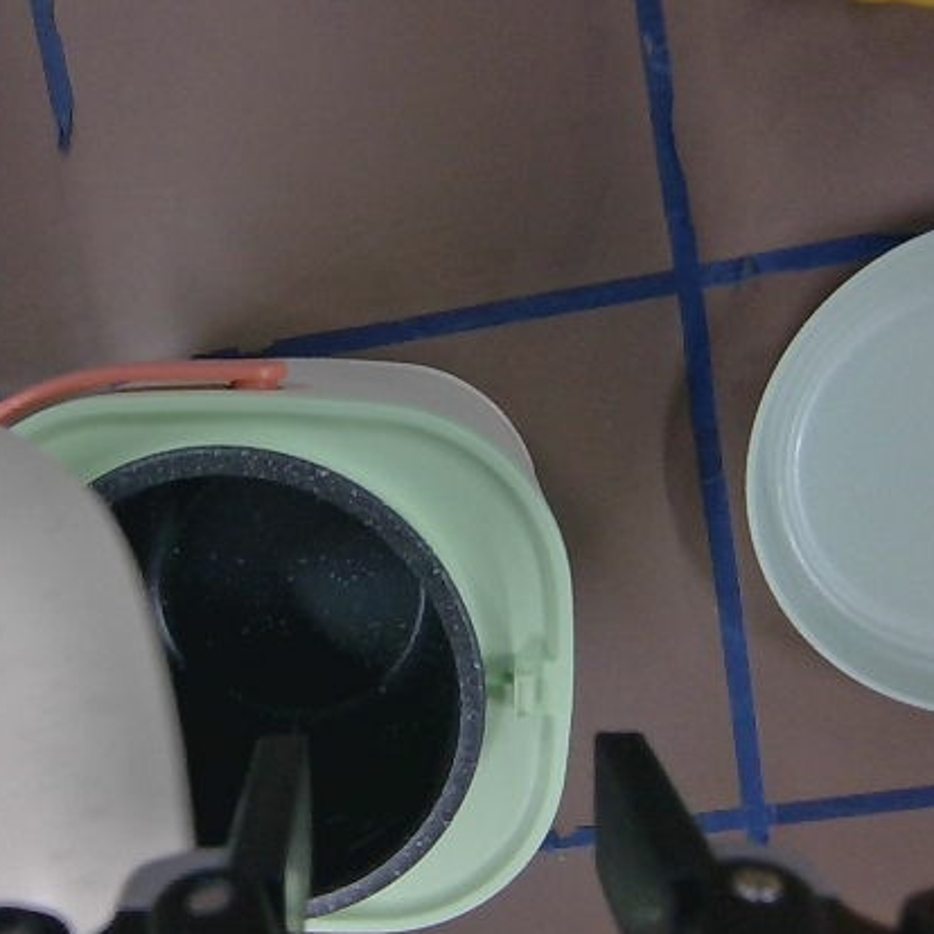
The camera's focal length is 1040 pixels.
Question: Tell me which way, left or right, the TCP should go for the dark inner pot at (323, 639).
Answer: Left

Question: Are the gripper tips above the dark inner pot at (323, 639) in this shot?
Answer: No

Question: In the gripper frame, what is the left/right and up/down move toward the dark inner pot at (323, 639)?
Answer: Left: 31 mm and down: 48 mm

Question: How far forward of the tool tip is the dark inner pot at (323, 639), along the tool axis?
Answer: 230 mm

